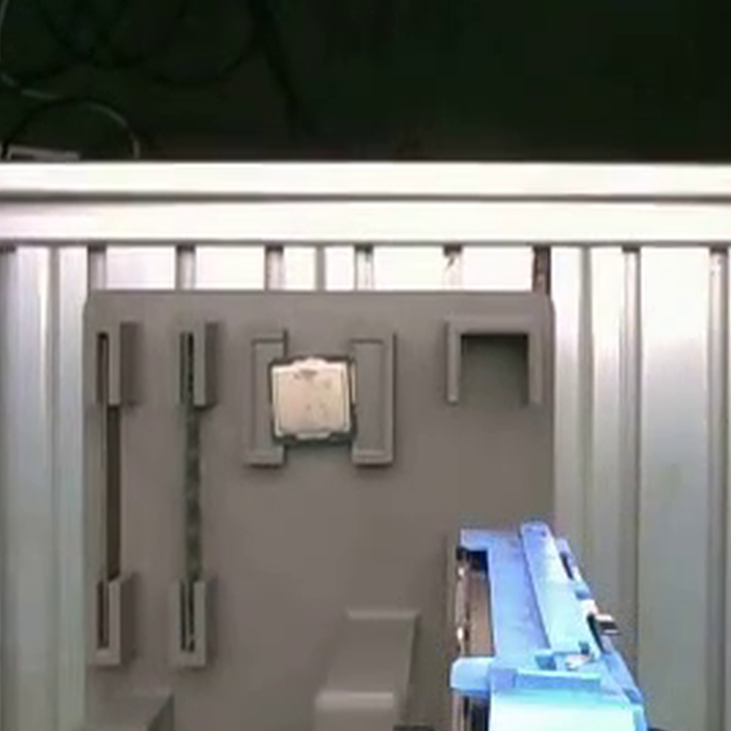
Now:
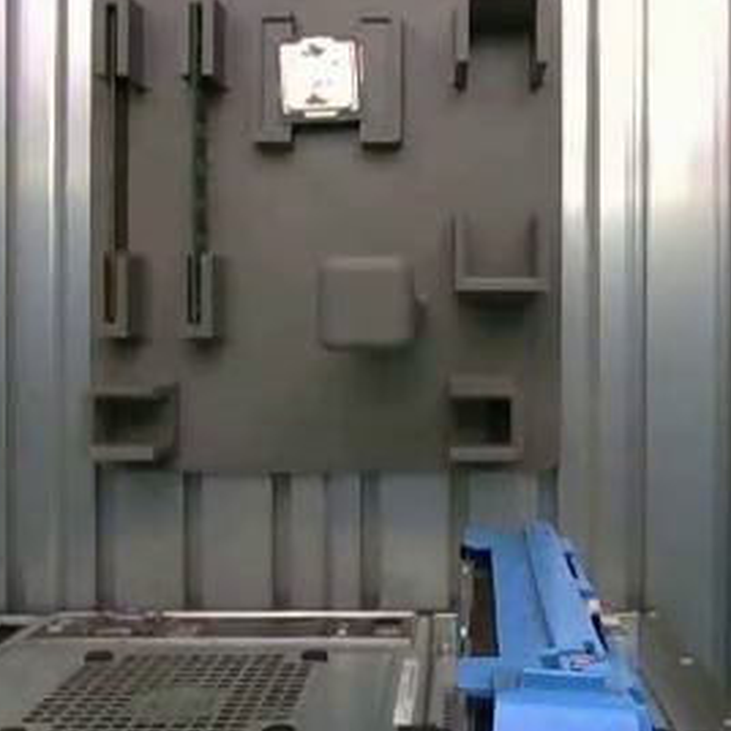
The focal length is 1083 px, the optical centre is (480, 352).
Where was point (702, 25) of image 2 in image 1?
[695, 331]
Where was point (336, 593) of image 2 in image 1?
out of view
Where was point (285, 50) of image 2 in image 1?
[276, 372]
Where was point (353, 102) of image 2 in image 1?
[345, 423]
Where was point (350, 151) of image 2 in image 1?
[342, 469]
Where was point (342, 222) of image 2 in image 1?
[335, 537]
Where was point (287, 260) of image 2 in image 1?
[280, 575]
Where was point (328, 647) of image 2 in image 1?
out of view
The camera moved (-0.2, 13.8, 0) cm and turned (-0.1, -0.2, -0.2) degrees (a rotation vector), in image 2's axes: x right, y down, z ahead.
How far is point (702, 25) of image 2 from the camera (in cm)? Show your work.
In image 1: (695, 331)
Lens distortion: small
Corrected for the turn = (695, 331) rotated by (0.1, 0.2, 0.2) degrees = (699, 330)
Disparity in y = 330 - 25 = 305 px
Pixels from centre = 330 - 352 = -22 px
Depth = (focal length * move down - pixels from centre * move ahead) / disparity = (1083 * 13.8 - (-22) * 0) / 305 = (14945.4 - 0) / 305 = 14945.4 / 305 = 49.0 cm
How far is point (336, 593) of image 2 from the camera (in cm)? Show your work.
In image 1: out of view, so can't triangulate
Depth ~ 48.2 cm
